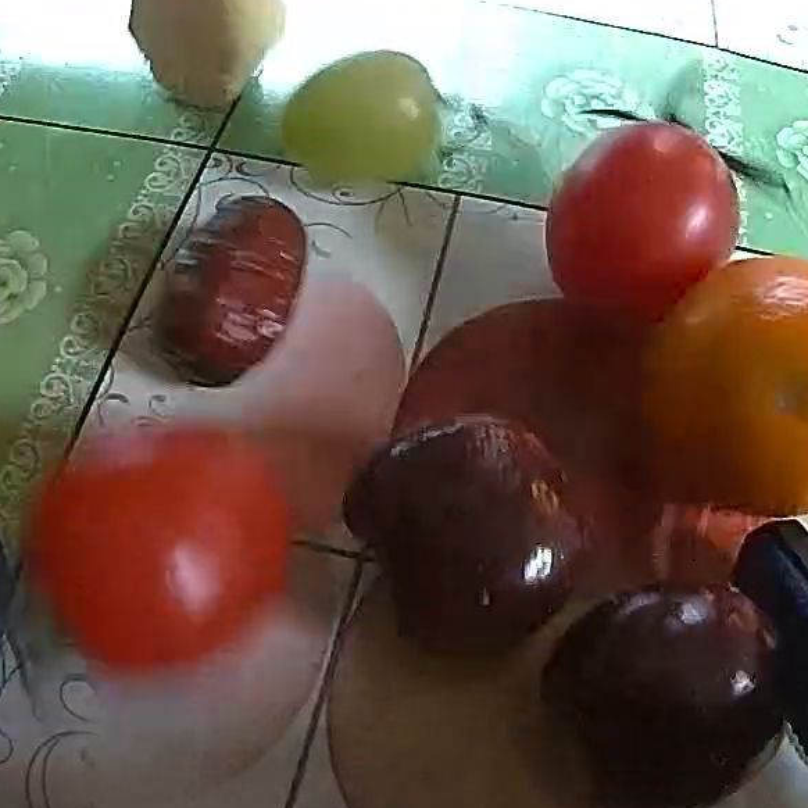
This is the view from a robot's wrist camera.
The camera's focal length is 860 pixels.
For the green tomato at (364,115) versus the red tomato at (163,535) in the camera frame, the vertical direction is up.
versus the red tomato at (163,535), the green tomato at (364,115) in camera depth: farther
If the red tomato at (163,535) were picked up and set down at the green tomato at (364,115), it would have traveled across the image to the right.
